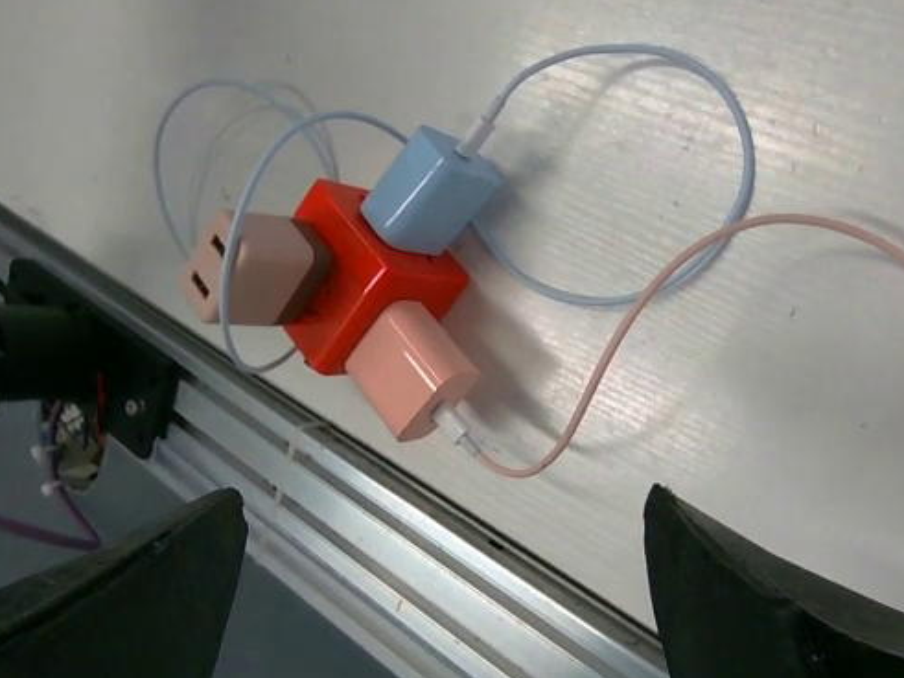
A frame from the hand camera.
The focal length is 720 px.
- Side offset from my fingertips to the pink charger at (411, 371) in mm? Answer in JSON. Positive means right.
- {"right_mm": -17}
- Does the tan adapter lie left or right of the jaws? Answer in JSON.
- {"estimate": "left"}
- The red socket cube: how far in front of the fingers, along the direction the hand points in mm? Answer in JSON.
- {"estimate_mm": 144}
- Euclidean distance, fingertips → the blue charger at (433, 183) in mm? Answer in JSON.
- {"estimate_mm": 167}
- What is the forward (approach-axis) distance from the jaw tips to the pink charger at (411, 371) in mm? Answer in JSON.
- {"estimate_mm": 117}
